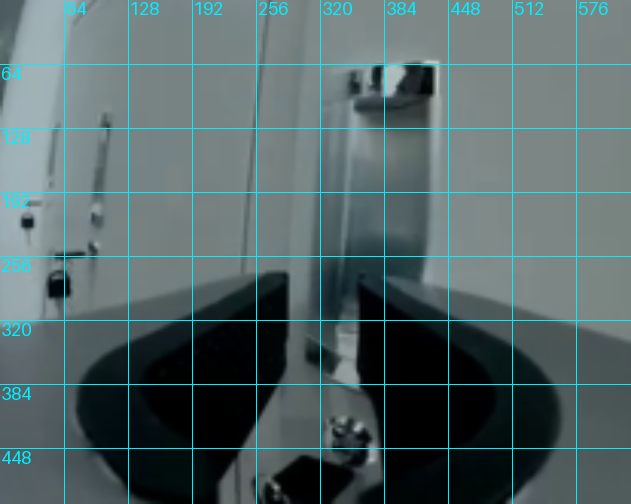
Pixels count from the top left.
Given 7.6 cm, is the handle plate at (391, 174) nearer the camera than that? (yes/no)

No.

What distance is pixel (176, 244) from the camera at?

19 cm.

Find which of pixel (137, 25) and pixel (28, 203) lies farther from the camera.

Pixel (28, 203).

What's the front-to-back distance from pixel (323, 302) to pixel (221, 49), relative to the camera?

3 cm.

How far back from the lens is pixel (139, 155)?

22 cm.

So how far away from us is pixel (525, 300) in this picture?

8 cm.

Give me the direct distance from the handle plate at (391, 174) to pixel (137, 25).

27 cm.

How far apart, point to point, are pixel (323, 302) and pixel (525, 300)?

7 cm.

